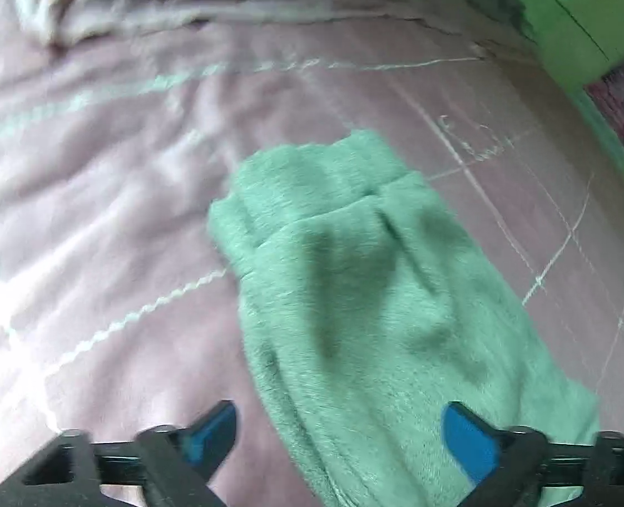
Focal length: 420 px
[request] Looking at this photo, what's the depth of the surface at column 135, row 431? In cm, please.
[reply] About 12.7 cm from the camera.
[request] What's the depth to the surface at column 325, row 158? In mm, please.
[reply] 236 mm or so.
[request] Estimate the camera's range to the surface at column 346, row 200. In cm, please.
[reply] It's roughly 22.0 cm from the lens.
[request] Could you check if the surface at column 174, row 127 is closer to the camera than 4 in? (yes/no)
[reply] No
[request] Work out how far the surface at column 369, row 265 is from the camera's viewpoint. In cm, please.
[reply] Maybe 19.9 cm.
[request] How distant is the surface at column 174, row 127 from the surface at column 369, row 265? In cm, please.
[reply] I get 13.0 cm.
